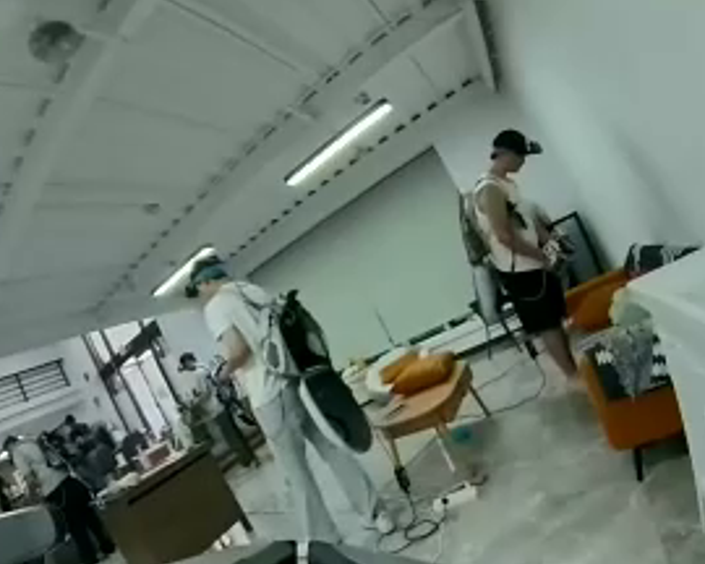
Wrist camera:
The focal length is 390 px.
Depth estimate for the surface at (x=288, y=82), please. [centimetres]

Seen from the camera, the surface at (x=288, y=82) lies at a depth of 299.5 cm.

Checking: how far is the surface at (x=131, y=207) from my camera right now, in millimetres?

Relative to the camera, the surface at (x=131, y=207) sits at a depth of 3356 mm.

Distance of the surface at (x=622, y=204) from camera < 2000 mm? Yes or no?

no

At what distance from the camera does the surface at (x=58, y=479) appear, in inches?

Seen from the camera, the surface at (x=58, y=479) lies at a depth of 99.9 in.

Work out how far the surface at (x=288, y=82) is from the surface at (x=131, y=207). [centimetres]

The Euclidean distance from the surface at (x=288, y=82) to the surface at (x=131, y=207) measures 179.1 cm.

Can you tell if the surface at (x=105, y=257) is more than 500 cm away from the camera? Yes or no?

no

